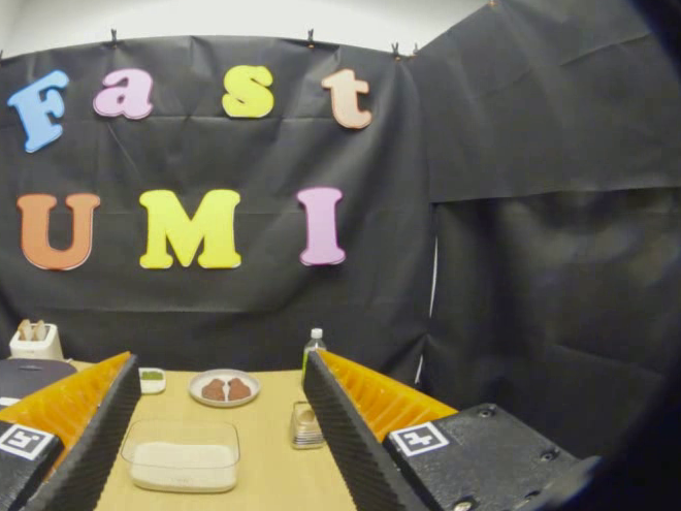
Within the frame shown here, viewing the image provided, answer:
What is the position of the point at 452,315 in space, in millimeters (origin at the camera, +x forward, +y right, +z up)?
(1216, 451, -258)

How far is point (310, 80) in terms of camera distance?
1.206 m

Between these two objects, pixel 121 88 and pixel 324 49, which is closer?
pixel 121 88

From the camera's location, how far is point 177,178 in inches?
40.15

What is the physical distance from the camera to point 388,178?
51.48 inches

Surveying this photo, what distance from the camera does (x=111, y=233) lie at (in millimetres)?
911

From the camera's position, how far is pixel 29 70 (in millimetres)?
597

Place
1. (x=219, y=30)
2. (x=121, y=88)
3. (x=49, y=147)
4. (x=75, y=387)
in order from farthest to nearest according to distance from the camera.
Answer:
(x=219, y=30) → (x=121, y=88) → (x=49, y=147) → (x=75, y=387)

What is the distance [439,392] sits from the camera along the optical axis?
1201 millimetres

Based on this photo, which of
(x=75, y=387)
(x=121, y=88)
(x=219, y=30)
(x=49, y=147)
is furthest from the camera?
(x=219, y=30)

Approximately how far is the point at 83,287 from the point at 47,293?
0.443 feet

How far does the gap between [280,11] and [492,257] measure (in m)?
1.649

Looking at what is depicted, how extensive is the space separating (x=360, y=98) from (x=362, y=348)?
1.147 meters

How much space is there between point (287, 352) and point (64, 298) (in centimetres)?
83.7

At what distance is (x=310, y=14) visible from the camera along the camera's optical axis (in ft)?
4.436

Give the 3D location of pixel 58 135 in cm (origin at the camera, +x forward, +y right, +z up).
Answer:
(73.9, -92.0, 46.9)

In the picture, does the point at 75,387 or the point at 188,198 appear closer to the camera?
the point at 75,387

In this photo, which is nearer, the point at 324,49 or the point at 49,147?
the point at 49,147

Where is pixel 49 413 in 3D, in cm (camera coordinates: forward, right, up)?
(6.3, -8.4, -6.4)

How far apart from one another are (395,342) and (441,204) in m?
0.629

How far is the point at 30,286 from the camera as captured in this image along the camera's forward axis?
72.6 centimetres

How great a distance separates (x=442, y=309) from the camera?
126.8 cm

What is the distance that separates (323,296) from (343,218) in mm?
333
